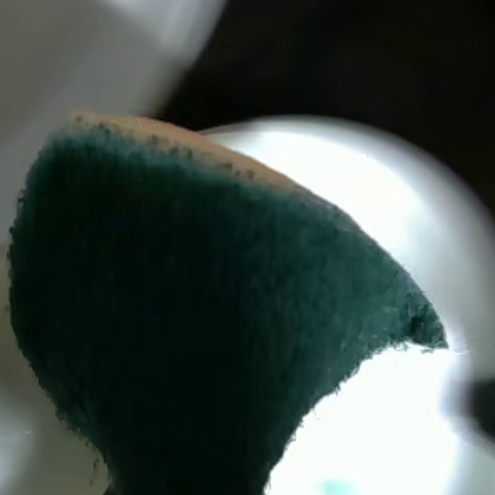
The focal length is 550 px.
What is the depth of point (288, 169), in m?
0.150
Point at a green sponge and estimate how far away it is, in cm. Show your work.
Pixel: (209, 296)
Opposite edges: (30, 174), (292, 434)
Span in pixels = sqrt((292 - 30)^2 + (434 - 174)^2) = 369 px
Real span: about 4.9 cm
Distance = focal length * real span / span in pixels = 550 * 4.9 / 369 = 7.3 cm
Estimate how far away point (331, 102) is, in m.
0.155
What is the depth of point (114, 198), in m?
0.069
